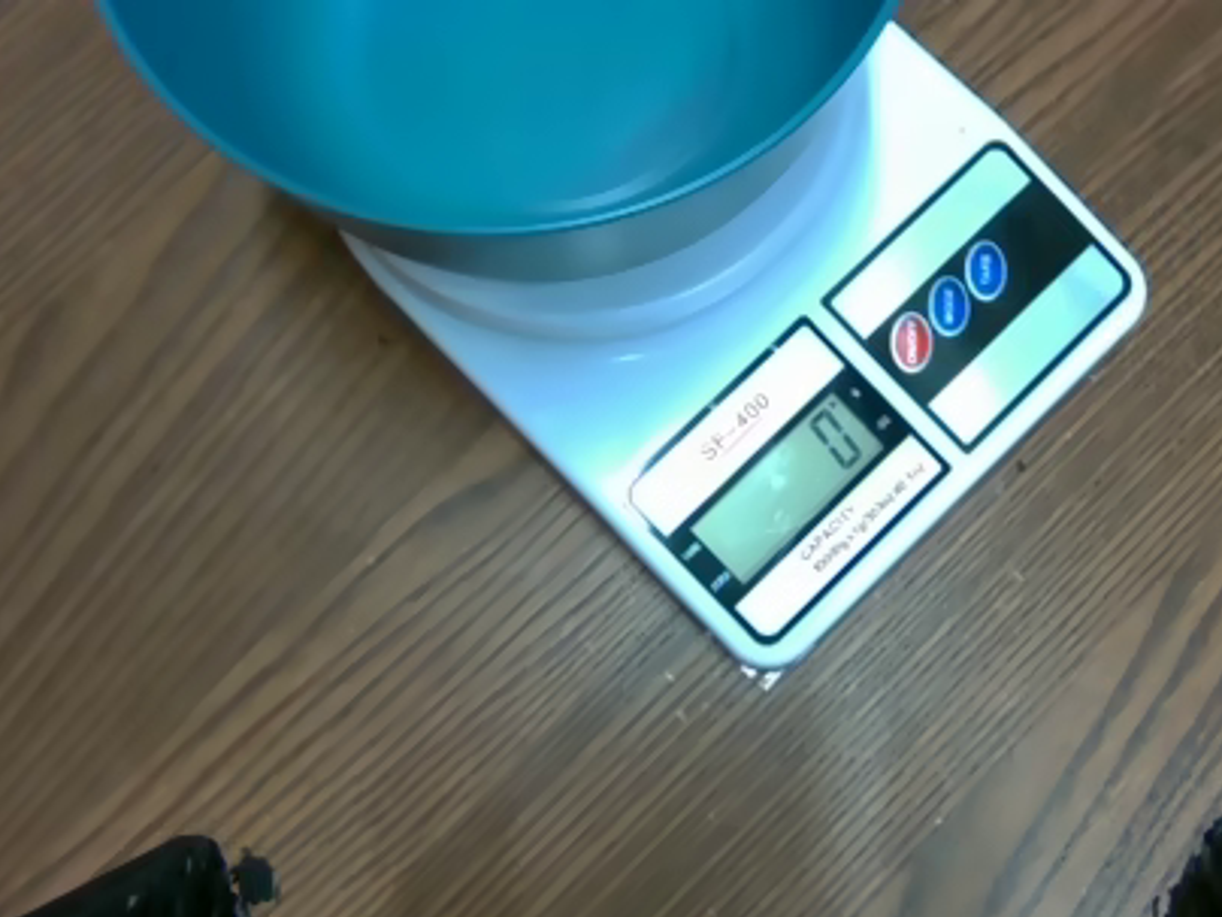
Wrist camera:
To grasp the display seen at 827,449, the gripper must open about 20 mm.
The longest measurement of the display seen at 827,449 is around 50 mm.
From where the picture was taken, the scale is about 255 mm away.
